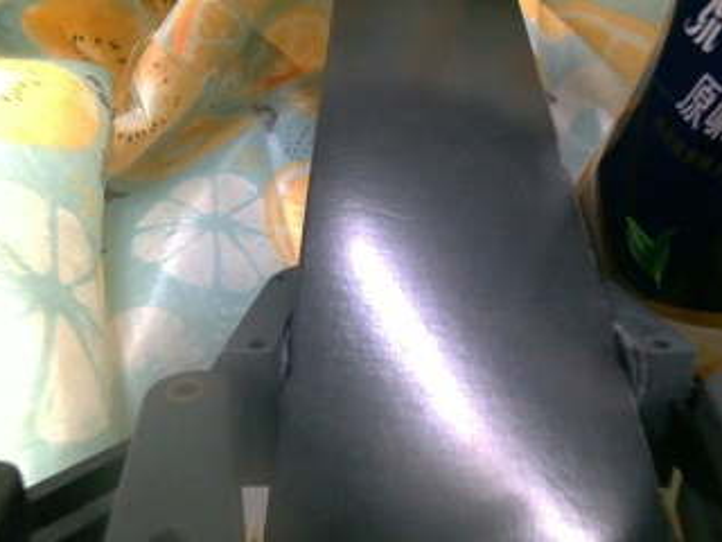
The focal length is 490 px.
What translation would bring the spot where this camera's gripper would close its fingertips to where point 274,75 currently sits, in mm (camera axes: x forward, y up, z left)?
(68, 77, 47)

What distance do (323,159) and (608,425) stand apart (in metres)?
0.067

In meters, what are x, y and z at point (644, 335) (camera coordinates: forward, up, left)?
(0.069, -0.009, -0.041)

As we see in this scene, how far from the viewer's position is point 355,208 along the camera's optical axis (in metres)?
0.089

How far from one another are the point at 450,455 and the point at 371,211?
4.4cm

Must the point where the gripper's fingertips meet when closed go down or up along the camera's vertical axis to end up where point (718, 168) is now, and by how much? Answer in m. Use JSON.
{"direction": "up", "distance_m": 0.023}

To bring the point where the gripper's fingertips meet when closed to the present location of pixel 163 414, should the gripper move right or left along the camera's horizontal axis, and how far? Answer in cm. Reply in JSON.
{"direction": "left", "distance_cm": 4.1}

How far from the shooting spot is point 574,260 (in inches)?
3.15

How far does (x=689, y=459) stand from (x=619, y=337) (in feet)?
0.060

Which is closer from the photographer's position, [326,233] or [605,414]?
[605,414]

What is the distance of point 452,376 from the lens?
6.8 cm

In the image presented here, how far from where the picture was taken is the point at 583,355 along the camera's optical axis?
70mm

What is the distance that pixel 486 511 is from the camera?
2.23 inches

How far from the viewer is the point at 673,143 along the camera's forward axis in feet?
0.259

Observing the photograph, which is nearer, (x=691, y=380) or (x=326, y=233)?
(x=691, y=380)

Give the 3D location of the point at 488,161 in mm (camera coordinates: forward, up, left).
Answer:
(93, 21, -25)

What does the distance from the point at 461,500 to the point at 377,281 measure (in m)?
0.035

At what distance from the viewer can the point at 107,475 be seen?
66 millimetres

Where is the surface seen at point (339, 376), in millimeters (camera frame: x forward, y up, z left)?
(69, -15, 3)

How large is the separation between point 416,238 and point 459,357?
23mm

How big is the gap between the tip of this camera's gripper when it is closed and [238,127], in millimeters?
98

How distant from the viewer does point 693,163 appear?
77 millimetres

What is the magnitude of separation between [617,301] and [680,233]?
21mm

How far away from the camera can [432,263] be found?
0.080 m

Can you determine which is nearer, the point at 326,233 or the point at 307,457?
the point at 307,457
